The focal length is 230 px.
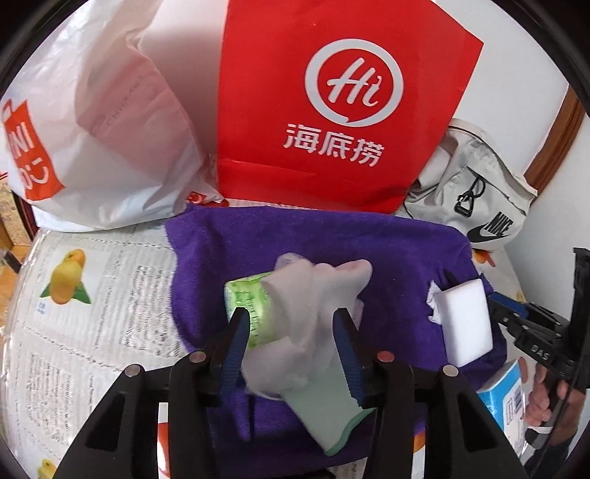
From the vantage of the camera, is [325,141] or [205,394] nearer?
[205,394]

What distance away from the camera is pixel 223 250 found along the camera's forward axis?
18.4 cm

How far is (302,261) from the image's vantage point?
0.127 metres

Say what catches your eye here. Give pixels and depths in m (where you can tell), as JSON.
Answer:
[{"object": "blue-white packet", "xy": [505, 398]}, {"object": "green cuff", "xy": [327, 402], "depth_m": 0.119}, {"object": "red paper bag", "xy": [343, 110], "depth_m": 0.163}, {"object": "white plastic bag", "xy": [103, 129]}, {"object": "purple towel", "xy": [387, 258], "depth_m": 0.241}, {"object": "green tissue pack", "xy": [245, 306]}]

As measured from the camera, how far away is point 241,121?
0.174m

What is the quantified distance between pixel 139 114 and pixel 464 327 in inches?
13.18

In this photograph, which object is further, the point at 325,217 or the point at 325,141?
the point at 325,217

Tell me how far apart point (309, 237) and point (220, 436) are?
18.3 centimetres

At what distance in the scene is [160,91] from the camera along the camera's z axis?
0.125 m

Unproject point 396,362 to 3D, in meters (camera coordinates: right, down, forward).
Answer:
(0.040, 0.040, 0.073)

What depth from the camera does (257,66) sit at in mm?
130

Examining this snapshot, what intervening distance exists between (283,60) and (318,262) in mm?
184

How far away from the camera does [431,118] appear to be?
15.8 cm

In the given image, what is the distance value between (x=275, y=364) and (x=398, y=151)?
0.217 metres

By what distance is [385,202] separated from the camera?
254 mm

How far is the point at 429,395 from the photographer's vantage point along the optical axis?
0.061 meters

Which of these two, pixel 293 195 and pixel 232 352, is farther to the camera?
pixel 293 195

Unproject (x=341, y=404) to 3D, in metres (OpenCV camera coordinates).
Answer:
(0.032, 0.093, 0.118)
